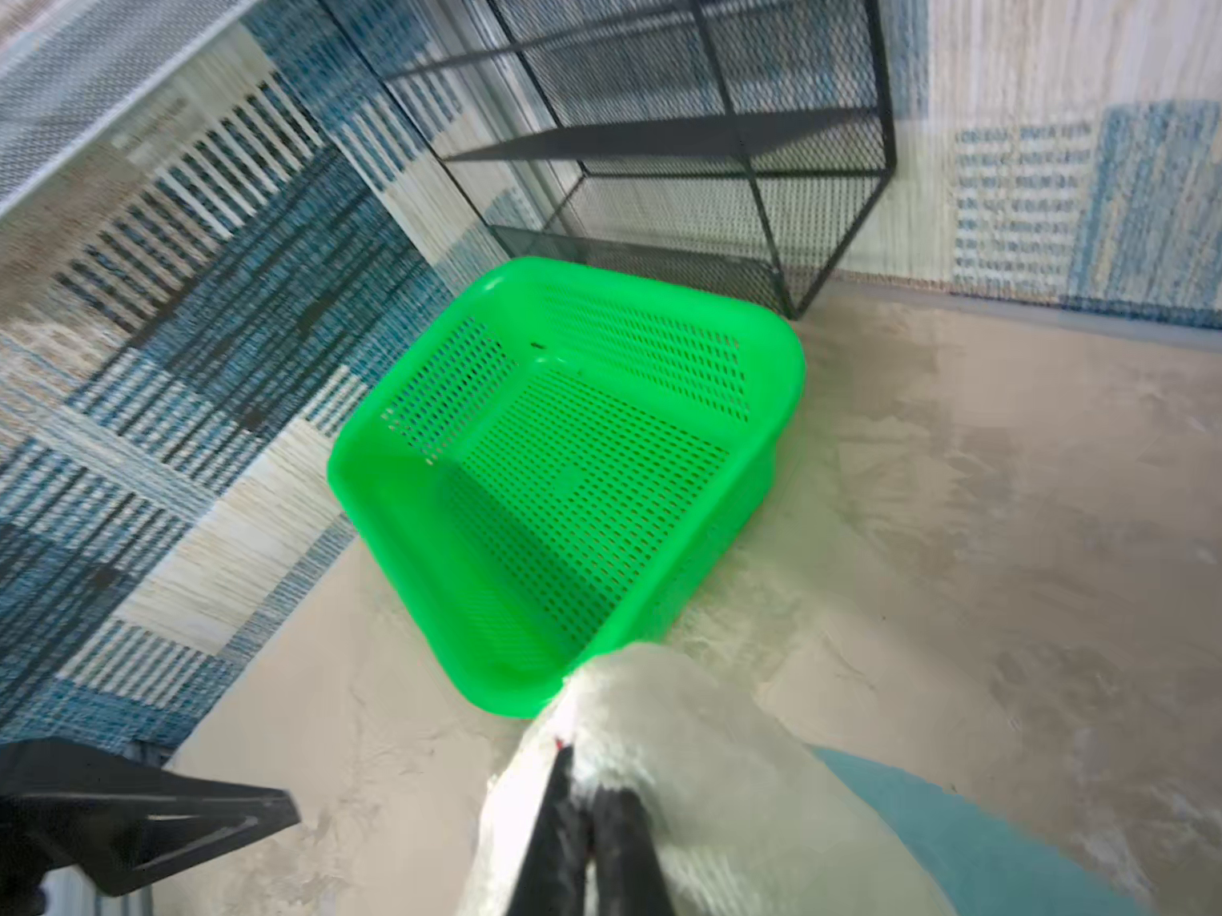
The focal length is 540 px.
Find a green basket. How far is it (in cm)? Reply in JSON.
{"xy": [551, 465], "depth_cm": 47.4}
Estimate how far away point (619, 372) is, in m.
0.48
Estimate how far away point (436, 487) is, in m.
0.54
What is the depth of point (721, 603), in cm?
34.1
